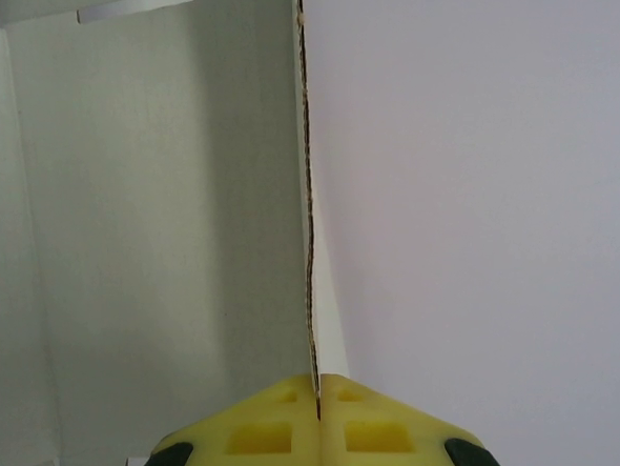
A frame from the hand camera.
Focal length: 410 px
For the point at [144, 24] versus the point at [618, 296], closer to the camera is the point at [144, 24].
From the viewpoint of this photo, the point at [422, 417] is 7 cm away.
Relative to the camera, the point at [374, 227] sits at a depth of 53 cm.
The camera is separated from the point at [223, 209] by 12 cm.
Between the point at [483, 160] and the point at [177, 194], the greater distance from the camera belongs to the point at [483, 160].
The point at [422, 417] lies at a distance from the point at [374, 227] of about 47 cm.
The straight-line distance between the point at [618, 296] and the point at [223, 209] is 49 cm.
